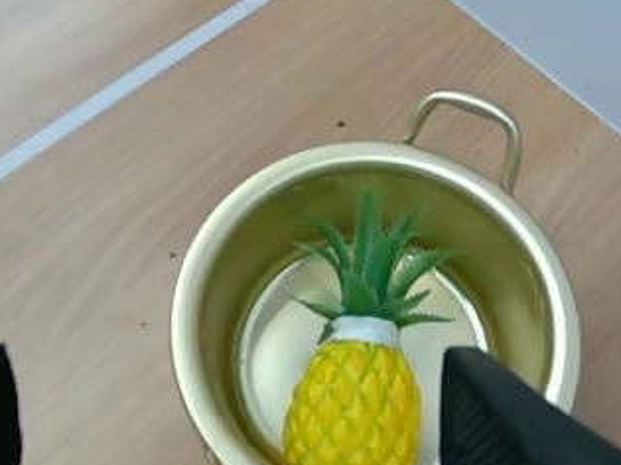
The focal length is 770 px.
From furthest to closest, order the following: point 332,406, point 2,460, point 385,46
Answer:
point 385,46
point 332,406
point 2,460

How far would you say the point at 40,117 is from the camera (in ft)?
1.423

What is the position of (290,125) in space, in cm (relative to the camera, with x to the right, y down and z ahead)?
(-1.1, -6.2, 43.4)

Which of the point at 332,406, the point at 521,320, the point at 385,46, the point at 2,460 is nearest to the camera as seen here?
the point at 2,460

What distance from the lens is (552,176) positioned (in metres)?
0.420

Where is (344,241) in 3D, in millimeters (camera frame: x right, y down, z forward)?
(16, 4, 370)

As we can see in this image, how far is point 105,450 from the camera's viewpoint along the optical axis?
1.176 feet

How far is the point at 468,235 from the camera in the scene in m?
0.351

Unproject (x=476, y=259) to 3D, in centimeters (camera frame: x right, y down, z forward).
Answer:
(7.7, 1.2, 35.7)

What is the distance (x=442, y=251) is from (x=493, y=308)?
0.035 m

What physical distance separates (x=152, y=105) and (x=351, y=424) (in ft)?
0.738

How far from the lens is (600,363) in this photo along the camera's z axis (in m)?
0.377

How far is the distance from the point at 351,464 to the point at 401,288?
8.2 centimetres

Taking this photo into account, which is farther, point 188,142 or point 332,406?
point 188,142

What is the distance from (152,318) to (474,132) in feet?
0.668

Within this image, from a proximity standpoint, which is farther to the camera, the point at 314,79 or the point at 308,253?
the point at 314,79

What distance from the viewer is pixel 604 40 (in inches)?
15.52

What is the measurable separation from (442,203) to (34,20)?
28.4 centimetres

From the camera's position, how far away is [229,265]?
1.121 feet

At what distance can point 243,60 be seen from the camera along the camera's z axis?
452 mm

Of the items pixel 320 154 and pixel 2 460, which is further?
pixel 320 154

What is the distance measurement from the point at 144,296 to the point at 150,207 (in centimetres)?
5.0

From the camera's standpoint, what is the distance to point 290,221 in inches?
14.20
